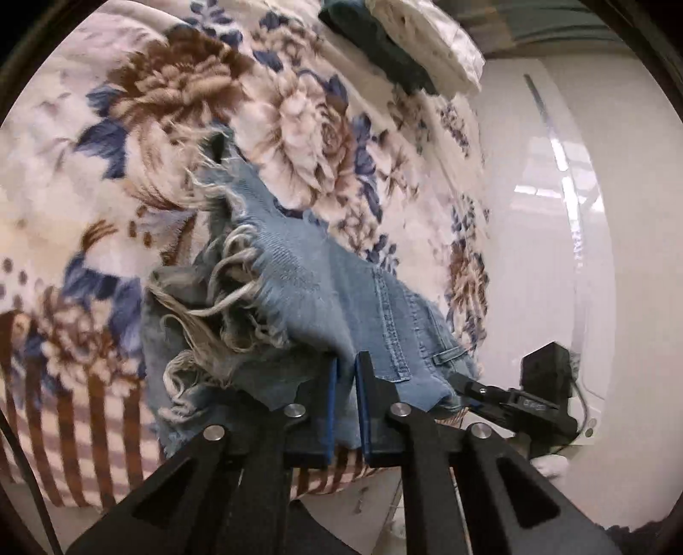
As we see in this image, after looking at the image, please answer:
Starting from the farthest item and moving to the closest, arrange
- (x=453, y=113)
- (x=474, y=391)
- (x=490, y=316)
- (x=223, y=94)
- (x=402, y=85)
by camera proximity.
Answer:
1. (x=490, y=316)
2. (x=453, y=113)
3. (x=402, y=85)
4. (x=474, y=391)
5. (x=223, y=94)

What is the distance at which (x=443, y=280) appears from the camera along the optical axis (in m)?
0.499

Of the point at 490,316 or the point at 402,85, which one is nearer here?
the point at 402,85

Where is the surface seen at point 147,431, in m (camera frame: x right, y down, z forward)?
(-0.157, 0.113, 0.144)

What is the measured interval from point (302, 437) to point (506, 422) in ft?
0.900

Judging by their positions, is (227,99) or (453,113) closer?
(227,99)

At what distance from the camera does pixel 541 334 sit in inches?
25.62

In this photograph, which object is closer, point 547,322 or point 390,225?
point 390,225

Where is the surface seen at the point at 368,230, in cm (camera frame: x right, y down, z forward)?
(3.3, -7.9, 34.3)

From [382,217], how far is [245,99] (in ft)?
0.791

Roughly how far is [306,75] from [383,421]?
0.377 m

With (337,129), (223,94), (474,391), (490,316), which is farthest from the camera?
(490,316)

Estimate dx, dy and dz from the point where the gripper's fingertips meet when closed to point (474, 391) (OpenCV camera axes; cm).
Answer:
(15.5, 8.4, 13.8)

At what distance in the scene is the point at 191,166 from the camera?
7.10 inches

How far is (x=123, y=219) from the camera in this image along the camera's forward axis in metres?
0.141

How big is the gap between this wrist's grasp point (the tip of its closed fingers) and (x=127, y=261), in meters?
0.171

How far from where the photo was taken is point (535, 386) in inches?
8.90

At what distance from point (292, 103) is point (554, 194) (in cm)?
95.8

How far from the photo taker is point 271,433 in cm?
6.6

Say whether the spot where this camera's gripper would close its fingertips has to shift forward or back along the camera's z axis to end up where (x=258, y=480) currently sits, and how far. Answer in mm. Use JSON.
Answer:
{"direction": "back", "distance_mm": 83}

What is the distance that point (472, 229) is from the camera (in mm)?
645

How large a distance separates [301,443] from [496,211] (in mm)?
1004

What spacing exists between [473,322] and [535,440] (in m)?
0.467

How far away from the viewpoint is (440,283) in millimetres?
486

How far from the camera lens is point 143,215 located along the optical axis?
15.4 centimetres

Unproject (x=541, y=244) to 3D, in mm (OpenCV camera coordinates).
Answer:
(675, -156, 703)

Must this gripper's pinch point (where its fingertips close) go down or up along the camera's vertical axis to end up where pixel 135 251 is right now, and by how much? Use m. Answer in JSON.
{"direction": "up", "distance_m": 0.064}
